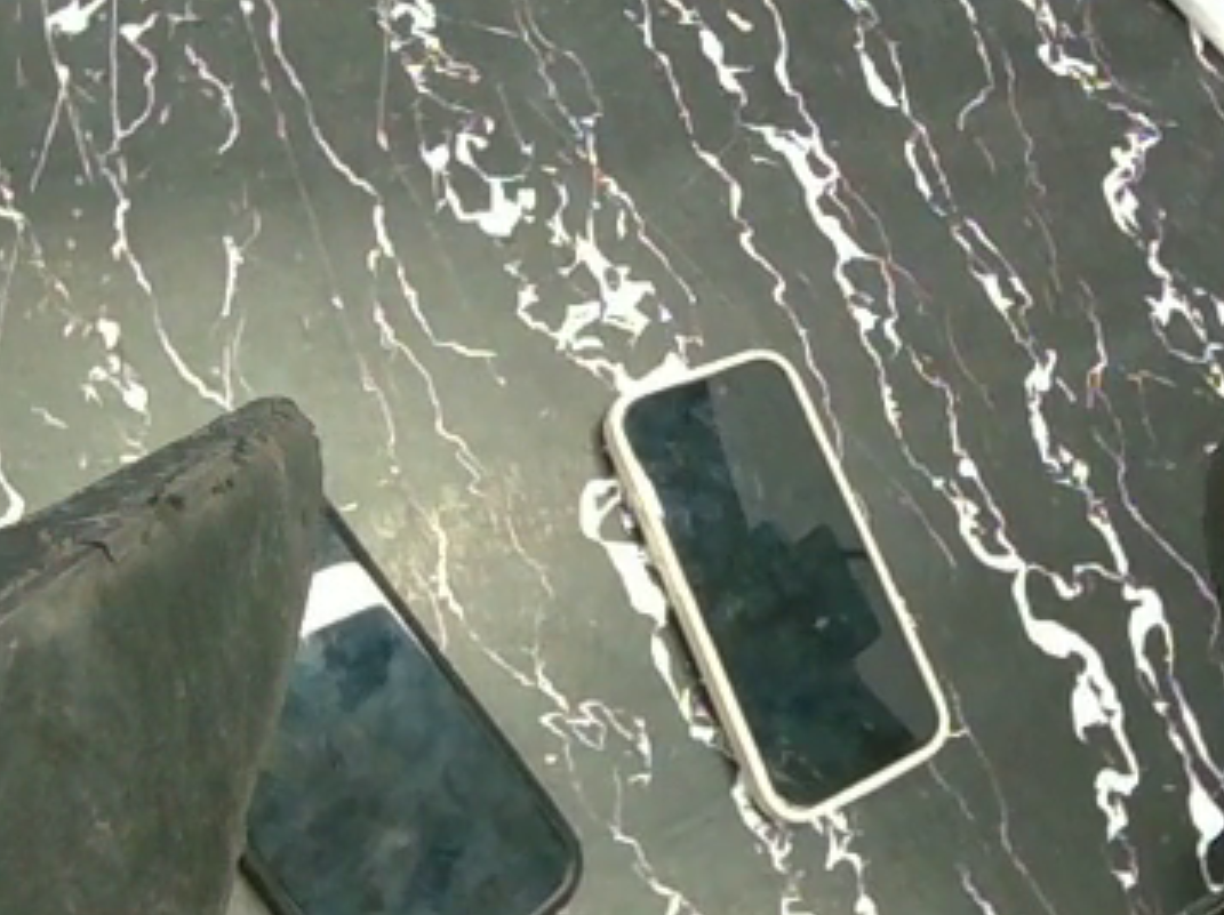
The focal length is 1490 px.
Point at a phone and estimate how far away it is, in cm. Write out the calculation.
Location: (804, 642)
Endpoints: (692, 376), (866, 790)
Apparent span = √((866 - 692)² + (790 - 376)²) = 449 px
Actual span ≈ 15.1 cm
Distance from the camera = focal length × actual span / apparent span = 1490 × 15.1 / 449 = 50.1 cm
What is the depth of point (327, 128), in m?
0.504
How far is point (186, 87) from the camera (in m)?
0.488
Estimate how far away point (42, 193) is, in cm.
45.4
